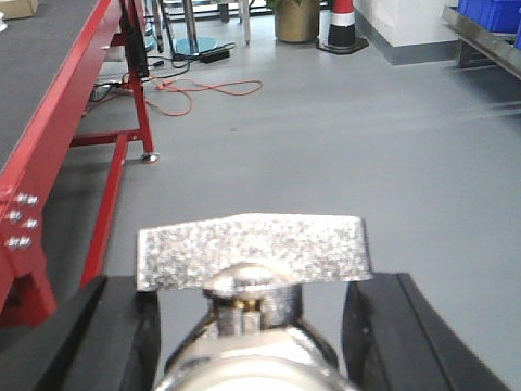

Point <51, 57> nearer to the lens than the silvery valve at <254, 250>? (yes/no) no
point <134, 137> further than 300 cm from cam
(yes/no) no
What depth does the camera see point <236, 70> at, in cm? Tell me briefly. Somewhere near 302 cm.
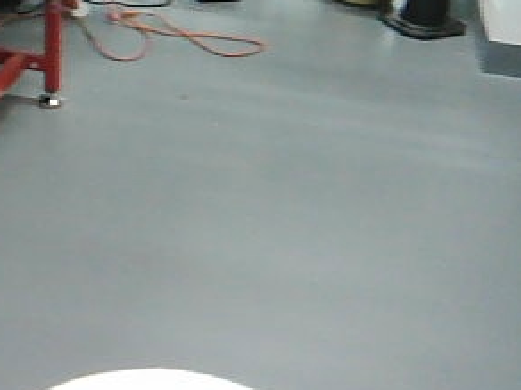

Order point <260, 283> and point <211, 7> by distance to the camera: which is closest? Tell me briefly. Point <260, 283>, I think.
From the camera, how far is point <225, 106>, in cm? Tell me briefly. Its depth is about 275 cm.
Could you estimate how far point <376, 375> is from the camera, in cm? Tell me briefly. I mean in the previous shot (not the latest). 10 cm, roughly.
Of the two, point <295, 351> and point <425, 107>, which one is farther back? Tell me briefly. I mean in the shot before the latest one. Point <425, 107> is further away.
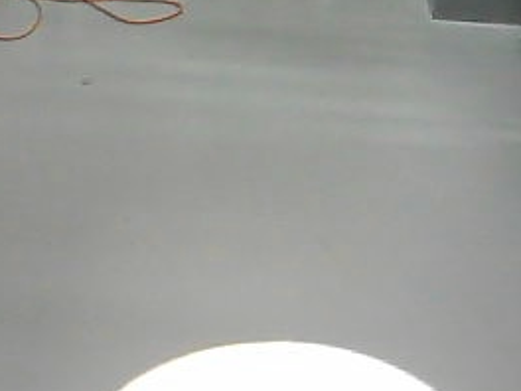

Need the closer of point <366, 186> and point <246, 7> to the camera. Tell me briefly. Pretty sure it's point <366, 186>.
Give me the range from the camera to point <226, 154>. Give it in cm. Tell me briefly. Around 221 cm.
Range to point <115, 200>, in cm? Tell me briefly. The depth is 205 cm.
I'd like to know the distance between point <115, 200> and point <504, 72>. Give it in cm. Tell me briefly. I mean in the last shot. Estimated: 116 cm.
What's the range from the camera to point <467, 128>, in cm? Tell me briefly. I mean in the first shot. About 236 cm.
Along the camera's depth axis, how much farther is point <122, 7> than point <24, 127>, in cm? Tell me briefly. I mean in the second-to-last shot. 85 cm, approximately.
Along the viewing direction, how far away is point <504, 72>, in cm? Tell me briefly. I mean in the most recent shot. About 261 cm.
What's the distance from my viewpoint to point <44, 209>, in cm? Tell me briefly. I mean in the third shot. That's 201 cm.
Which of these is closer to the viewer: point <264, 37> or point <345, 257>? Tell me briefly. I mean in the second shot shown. Point <345, 257> is nearer.
